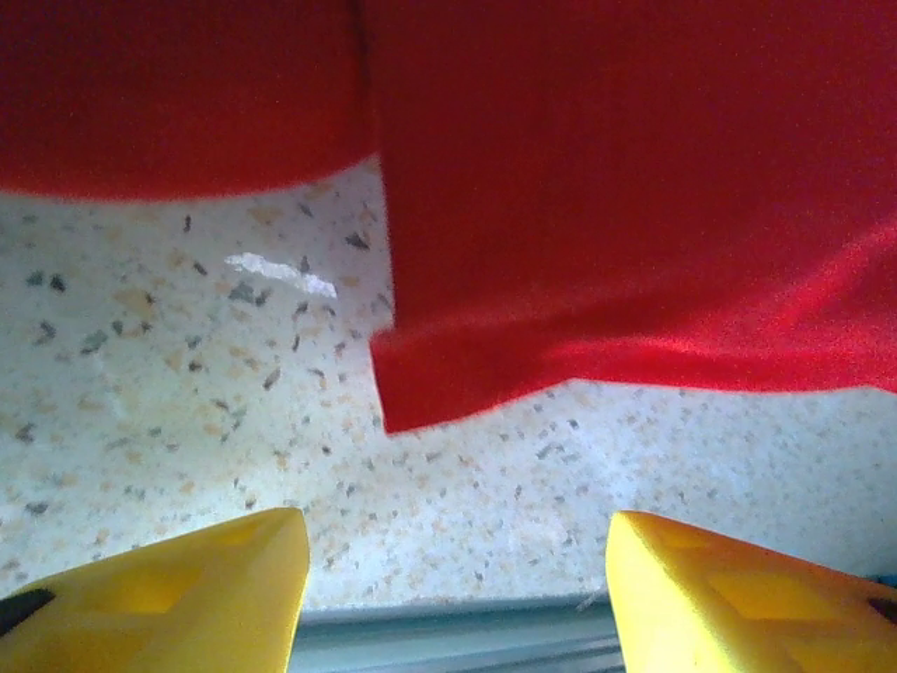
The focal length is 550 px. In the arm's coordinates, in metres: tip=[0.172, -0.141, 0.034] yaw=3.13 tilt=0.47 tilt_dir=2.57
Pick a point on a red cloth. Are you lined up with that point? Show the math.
Red cloth: pixel (157, 98)
Where the gripper would land: (405, 427)
Offset right in the picture ≈ -0.024 m
Offset up in the picture ≈ 0.069 m
Picture right, in the arm's axes = (cos(yaw), sin(yaw)) = (cos(3.13), sin(3.13)) = (-1.000, 0.012)
Picture up, in the arm's axes = (-sin(yaw), cos(yaw)) = (-0.012, -1.000)
Move = offset right × picture right + offset up × picture up = -0.024 × (-1.000, 0.012) + 0.069 × (-0.012, -1.000) = (0.023, -0.069) m
New position = tip + move = (0.172, -0.141) + (0.023, -0.069) = (0.195, -0.210) m
Distance to move = √(0.023² + (-0.069)²) = 0.073 m
Lined up (within 0.02 m)? 0.073 ≥ 0.02, so no
